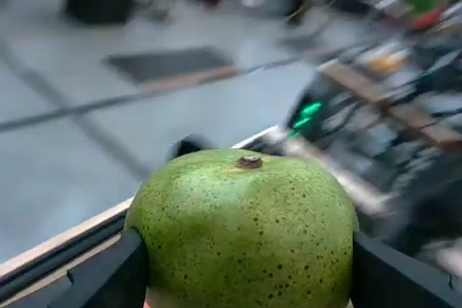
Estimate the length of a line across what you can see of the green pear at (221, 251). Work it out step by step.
Actual size ≈ 6.5 cm
Edge pixels: (147, 287), (345, 193)
Size in the image = √((345 - 147)² + (287 - 193)²) = 219 px
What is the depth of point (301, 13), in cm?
522.1
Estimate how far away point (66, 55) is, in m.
2.468
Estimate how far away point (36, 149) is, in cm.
169.4
